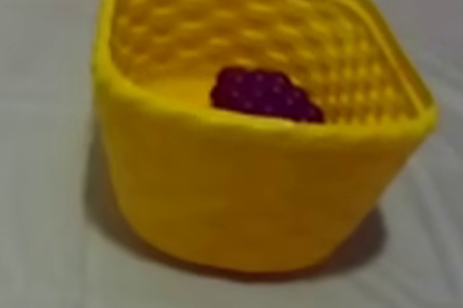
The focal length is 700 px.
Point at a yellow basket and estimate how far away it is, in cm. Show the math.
Pixel: (245, 190)
Endpoints: (97, 88), (420, 142)
Size in pixels = √((420 − 97)² + (142 − 88)²) = 327 px
True size ≈ 15.6 cm
Depth = focal length × true size ÷ size in pixels = 700 × 15.6 ÷ 327 = 33.4 cm
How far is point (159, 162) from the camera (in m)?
0.323
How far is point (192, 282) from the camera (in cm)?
37.0
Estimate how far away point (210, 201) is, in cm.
33.2
